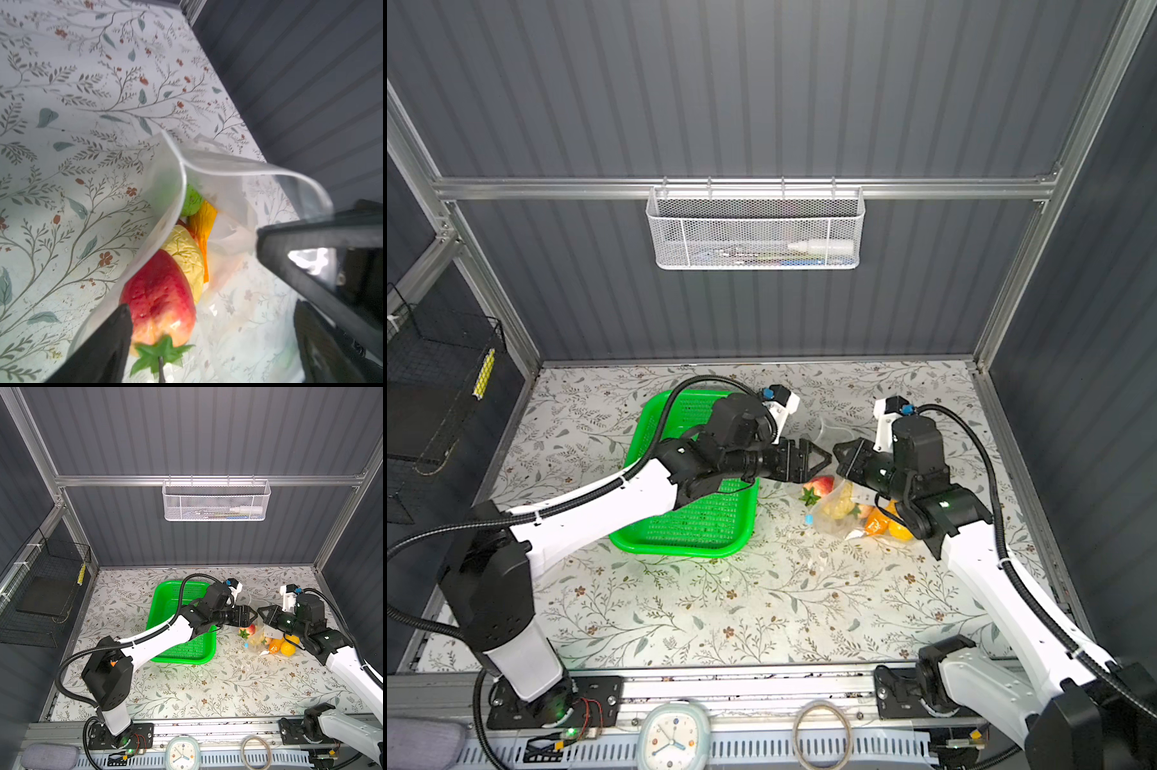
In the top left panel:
How far is the red strawberry at <160, 302> displaced sideways from the gripper fingers?
=> Close to 1.4 inches to the left.
Along the approach vector, what's the offset from the TCP to the red strawberry at <160, 302>?
=> About 1.8 inches along the axis.
